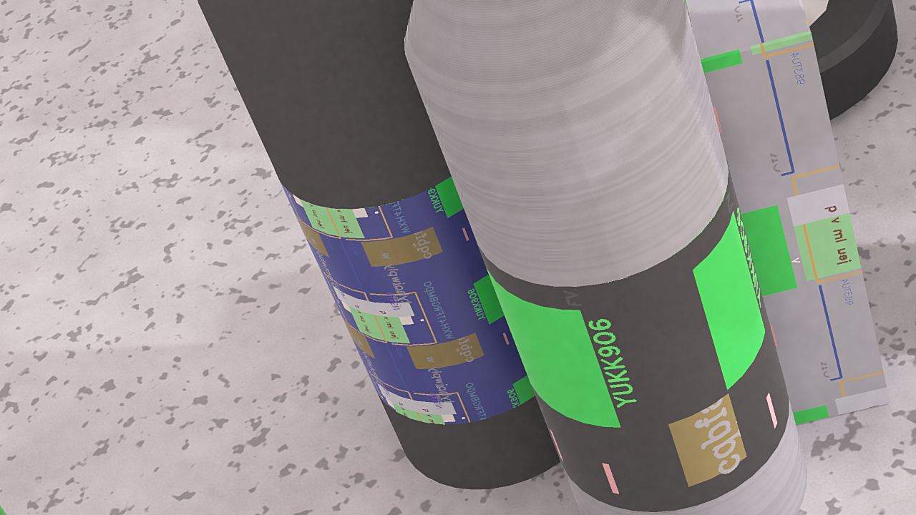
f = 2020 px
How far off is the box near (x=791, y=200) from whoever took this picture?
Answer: The box near (x=791, y=200) sits about 0.707 meters away.
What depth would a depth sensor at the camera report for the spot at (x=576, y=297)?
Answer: Estimated at 0.650 meters.
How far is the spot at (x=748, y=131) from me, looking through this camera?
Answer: Around 0.686 meters.
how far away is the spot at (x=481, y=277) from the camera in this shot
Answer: It's 0.735 meters away.
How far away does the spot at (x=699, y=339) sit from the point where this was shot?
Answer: Roughly 0.670 meters.
